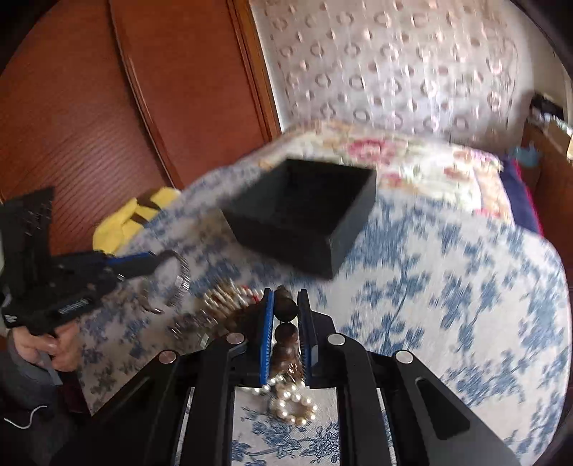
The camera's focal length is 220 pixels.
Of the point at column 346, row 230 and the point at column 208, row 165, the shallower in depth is the point at column 346, row 230.
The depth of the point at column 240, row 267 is 9.5 inches.
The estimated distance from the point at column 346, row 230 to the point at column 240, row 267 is 4.8 inches.
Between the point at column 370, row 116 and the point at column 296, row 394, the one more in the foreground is the point at column 296, row 394.
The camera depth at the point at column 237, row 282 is 9.0 inches.
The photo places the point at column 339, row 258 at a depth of 7.8 inches.
